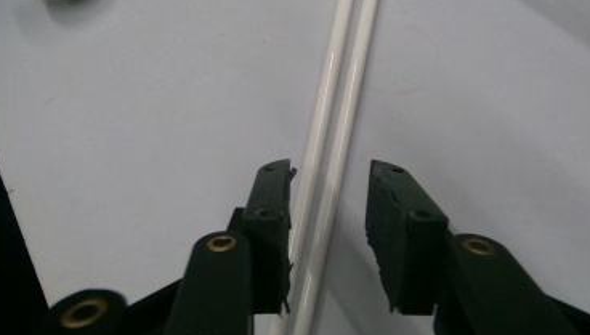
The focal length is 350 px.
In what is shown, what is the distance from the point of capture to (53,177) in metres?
0.149

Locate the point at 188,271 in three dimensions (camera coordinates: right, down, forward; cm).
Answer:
(-1.9, 1.8, 6.1)

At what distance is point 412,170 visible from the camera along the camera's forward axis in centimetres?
13.2

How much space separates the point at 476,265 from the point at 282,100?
10.8cm

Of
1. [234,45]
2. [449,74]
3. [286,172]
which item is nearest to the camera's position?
[286,172]

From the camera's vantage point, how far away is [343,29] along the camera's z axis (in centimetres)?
16.4

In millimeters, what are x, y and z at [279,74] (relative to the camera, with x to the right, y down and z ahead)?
(-7, -42, 157)

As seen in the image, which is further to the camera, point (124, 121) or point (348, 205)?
point (124, 121)

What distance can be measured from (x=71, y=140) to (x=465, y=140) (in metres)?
0.168

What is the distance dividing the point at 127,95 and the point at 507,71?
16.9cm

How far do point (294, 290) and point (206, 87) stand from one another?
0.097 m

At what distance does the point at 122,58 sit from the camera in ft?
0.567

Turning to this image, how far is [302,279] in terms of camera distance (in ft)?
0.397

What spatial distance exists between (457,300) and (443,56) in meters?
0.121

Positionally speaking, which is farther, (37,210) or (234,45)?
(234,45)

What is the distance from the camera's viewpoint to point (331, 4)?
171 millimetres

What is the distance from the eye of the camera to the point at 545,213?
0.121 meters

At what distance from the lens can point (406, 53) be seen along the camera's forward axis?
0.154 metres

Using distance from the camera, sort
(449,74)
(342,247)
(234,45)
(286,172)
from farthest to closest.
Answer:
1. (234,45)
2. (449,74)
3. (342,247)
4. (286,172)

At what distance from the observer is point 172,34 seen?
0.175 m

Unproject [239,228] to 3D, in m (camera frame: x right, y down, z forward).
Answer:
(-0.012, 0.013, 0.077)

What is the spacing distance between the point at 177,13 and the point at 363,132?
11.9 cm

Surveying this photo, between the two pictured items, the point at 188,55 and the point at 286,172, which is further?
the point at 188,55
